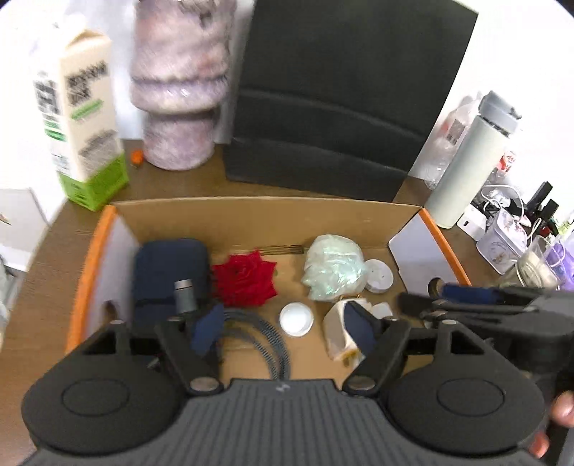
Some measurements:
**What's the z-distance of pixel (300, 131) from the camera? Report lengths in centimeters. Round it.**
The depth is 31 centimeters.

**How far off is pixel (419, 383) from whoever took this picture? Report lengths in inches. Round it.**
I'd estimate 2 inches.

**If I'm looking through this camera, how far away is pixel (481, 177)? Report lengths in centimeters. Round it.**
It's about 31 centimeters away.

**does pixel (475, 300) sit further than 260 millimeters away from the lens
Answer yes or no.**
No

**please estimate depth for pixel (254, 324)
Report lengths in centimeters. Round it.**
21 centimeters.

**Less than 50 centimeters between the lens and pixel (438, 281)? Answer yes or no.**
Yes

